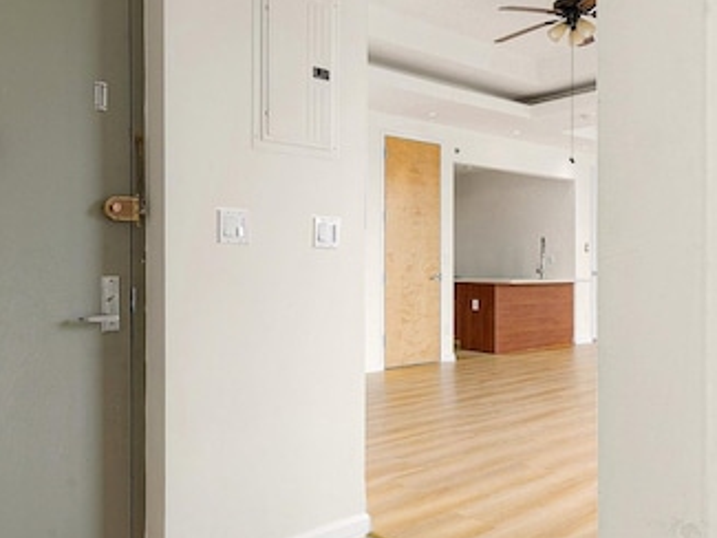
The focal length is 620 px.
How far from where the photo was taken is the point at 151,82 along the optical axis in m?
2.04

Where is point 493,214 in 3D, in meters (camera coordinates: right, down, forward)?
(2.03, -0.84, 10.09)

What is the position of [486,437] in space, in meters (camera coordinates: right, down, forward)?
(0.81, 1.11, 4.22)

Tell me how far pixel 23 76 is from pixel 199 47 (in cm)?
58

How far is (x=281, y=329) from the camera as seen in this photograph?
2.32 metres

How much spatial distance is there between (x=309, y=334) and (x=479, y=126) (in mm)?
5781

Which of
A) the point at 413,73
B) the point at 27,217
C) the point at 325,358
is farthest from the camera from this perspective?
the point at 413,73

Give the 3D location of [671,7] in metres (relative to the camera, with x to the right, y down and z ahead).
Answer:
(0.39, -0.33, 0.85)

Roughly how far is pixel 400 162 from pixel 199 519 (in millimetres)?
5339

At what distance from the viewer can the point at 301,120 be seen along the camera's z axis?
7.78 ft

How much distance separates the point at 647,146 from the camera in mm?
871

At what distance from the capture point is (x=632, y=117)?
2.91 feet

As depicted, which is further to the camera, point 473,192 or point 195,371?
point 473,192

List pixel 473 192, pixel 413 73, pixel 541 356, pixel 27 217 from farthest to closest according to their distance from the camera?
pixel 473 192 > pixel 541 356 > pixel 413 73 > pixel 27 217

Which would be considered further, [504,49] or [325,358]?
[504,49]

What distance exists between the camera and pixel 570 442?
417cm

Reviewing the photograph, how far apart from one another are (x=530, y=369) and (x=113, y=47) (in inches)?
234

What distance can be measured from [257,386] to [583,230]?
804cm

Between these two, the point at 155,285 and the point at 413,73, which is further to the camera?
the point at 413,73

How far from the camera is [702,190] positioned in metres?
0.82

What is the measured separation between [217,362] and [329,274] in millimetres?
602

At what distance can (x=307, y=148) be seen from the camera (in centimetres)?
239

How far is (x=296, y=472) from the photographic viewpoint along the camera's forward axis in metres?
2.37
